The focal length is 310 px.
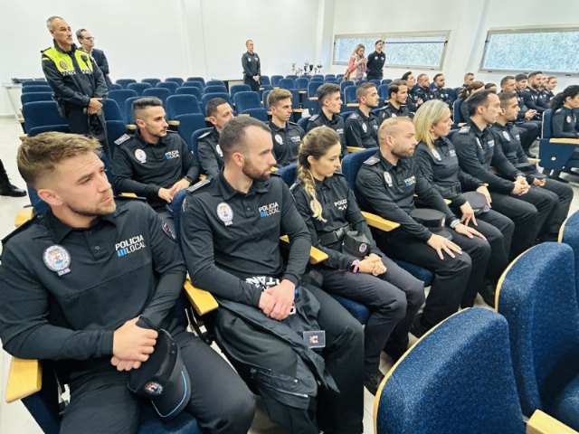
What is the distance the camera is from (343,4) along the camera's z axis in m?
10.4

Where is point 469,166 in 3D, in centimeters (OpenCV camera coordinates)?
(144, -40, 245)

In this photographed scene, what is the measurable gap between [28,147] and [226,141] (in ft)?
2.25

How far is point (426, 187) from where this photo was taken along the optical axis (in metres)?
2.02

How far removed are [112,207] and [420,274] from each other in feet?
4.93

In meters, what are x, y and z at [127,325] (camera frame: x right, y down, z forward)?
(-0.52, 0.35, 0.97)

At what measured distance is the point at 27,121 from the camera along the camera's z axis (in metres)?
2.91

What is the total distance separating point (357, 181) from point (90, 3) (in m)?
8.45

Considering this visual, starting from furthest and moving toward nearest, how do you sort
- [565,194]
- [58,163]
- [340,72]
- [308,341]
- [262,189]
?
[340,72] → [565,194] → [262,189] → [308,341] → [58,163]

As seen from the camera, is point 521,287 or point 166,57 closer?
point 521,287

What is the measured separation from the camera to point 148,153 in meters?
2.17

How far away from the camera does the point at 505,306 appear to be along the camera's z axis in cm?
75

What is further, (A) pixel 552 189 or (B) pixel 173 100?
(B) pixel 173 100

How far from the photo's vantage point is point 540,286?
0.77m

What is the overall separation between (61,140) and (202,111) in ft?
12.4

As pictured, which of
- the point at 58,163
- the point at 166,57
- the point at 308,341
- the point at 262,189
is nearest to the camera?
the point at 58,163

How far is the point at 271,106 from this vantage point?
290 cm

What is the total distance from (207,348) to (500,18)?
9477 millimetres

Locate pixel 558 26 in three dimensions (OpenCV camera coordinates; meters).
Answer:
(5.61, -3.97, 6.37)

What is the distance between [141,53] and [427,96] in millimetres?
7040

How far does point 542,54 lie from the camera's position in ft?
22.2

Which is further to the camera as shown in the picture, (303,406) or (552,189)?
(552,189)

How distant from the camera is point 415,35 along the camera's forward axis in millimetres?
8836
